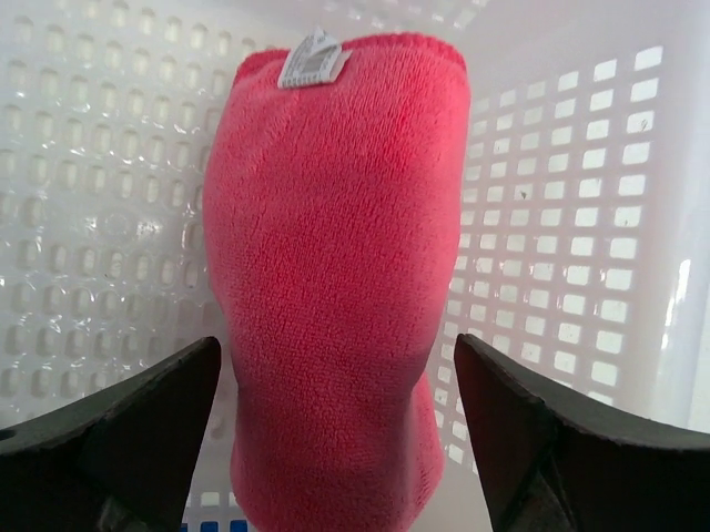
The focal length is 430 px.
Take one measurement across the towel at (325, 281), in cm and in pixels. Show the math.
Actual size ≈ 7.5 cm
Edges: (210, 273), (446, 291)
Size in the image = √((446 − 210)² + (291 − 273)²) = 237 px
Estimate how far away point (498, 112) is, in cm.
18.7
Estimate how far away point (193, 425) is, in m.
0.122
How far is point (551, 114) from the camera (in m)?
0.163
